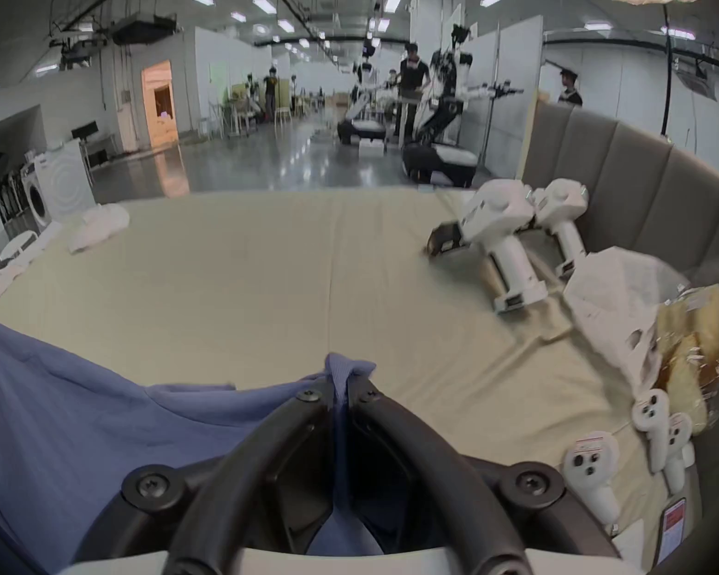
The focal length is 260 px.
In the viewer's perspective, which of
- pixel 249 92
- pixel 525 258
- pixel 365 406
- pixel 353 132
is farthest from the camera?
pixel 249 92

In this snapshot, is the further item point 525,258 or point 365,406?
point 525,258

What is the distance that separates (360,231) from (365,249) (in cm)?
6.9

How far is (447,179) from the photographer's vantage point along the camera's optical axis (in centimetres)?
214.4

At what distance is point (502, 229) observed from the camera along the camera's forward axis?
37.1cm

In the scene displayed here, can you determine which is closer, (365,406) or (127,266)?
(365,406)

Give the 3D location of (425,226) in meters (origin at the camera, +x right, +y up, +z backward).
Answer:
(0.157, 0.140, -0.590)

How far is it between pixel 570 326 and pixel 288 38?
24.553 feet

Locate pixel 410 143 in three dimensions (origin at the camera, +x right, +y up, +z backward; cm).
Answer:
(48.2, 131.8, -214.7)

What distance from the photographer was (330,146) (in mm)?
3399

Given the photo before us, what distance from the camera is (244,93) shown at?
4880 millimetres

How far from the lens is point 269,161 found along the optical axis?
2819 millimetres

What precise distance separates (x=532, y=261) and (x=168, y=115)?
7.94m

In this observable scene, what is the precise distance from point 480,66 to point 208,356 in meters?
3.85

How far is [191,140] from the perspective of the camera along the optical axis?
4.58 metres

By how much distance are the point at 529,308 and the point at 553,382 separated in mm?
140

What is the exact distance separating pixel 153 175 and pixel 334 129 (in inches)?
128.29

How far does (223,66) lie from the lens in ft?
14.13

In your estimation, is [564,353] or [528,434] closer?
[528,434]

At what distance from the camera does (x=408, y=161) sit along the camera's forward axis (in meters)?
2.15

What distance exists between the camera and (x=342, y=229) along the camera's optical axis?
56.2 centimetres

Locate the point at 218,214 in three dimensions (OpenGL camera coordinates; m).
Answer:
(-0.376, 0.191, -0.613)

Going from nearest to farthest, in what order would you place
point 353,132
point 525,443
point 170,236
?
1. point 525,443
2. point 170,236
3. point 353,132
